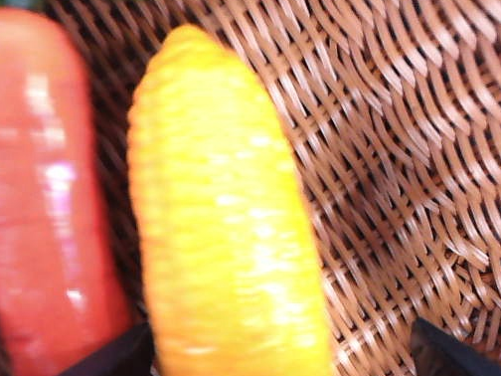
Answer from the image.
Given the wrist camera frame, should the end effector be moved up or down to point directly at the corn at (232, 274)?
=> Up
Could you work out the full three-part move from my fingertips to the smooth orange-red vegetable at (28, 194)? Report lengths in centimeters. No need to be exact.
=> 6 cm to the left, then 4 cm up, then 0 cm back
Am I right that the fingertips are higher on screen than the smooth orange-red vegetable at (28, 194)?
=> No
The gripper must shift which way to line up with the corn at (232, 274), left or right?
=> Left
